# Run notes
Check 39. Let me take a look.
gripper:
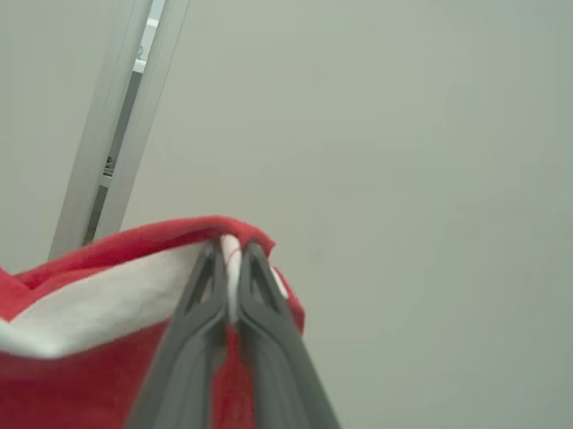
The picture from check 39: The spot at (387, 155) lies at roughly 57.8 centimeters from the camera.
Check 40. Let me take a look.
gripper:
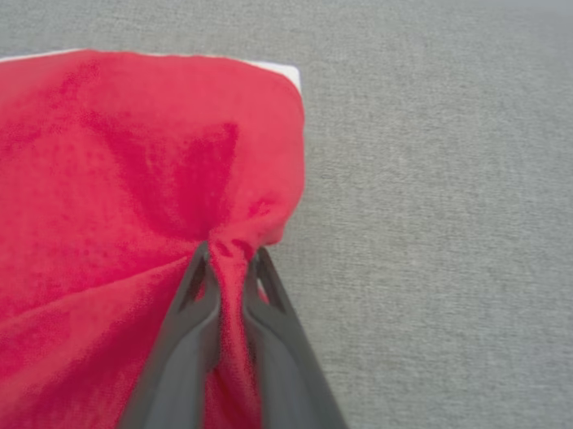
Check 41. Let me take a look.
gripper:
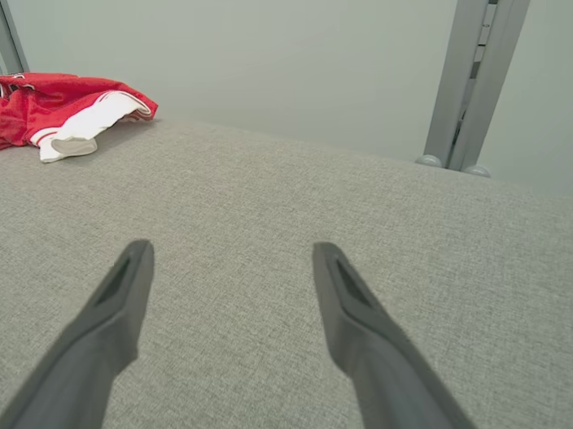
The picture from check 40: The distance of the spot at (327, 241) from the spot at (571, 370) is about 10.6 centimeters.
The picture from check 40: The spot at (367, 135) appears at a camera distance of 20.0 centimeters.
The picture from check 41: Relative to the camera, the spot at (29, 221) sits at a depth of 28.1 centimeters.
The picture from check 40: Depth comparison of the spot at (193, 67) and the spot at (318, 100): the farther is the spot at (318, 100).
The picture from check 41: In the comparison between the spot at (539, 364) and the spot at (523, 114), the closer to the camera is the spot at (539, 364).
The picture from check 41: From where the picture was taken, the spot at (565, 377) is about 19.4 centimeters away.
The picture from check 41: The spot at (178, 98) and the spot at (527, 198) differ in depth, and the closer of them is the spot at (527, 198).
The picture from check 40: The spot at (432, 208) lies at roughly 18.9 centimeters from the camera.
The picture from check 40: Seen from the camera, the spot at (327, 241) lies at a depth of 16.8 centimeters.
